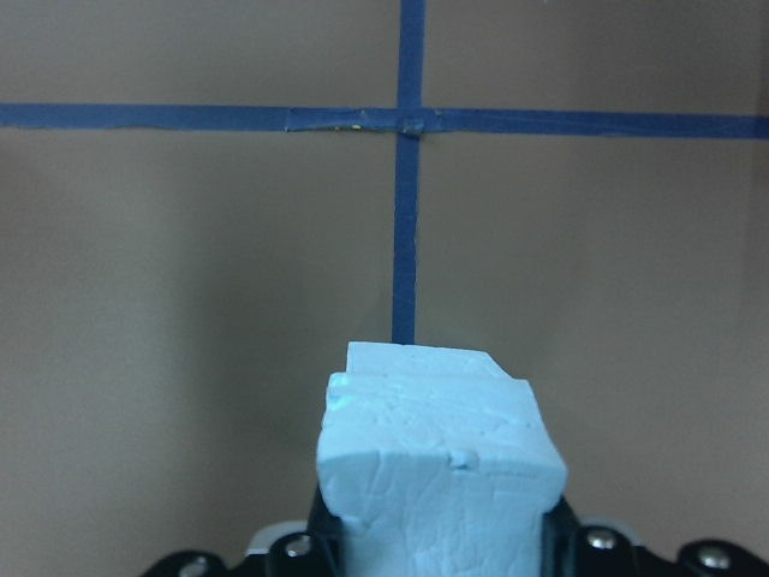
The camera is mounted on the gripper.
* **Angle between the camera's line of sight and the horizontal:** 78 deg
